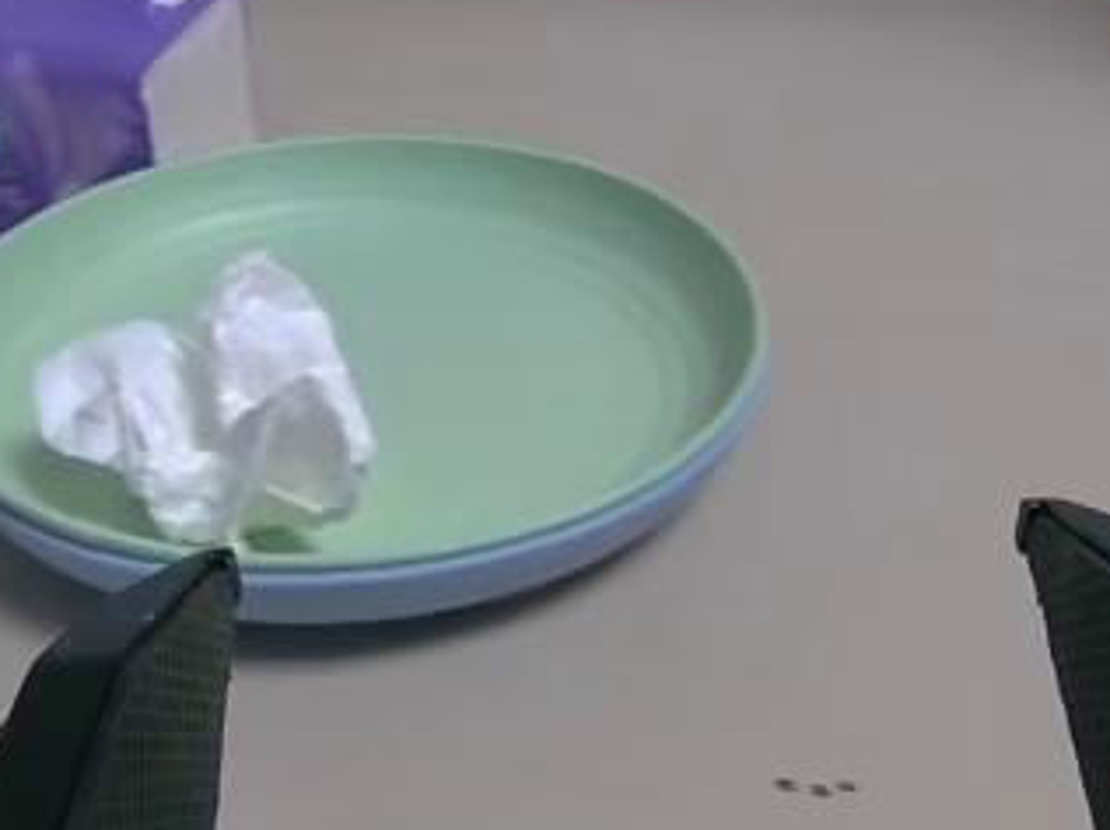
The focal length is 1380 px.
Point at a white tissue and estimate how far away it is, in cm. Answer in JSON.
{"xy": [232, 422], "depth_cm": 27.3}
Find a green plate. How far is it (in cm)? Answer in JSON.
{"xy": [551, 334], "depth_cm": 36.9}
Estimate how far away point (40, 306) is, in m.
0.347
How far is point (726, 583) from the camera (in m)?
0.302
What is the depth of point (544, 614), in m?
0.292
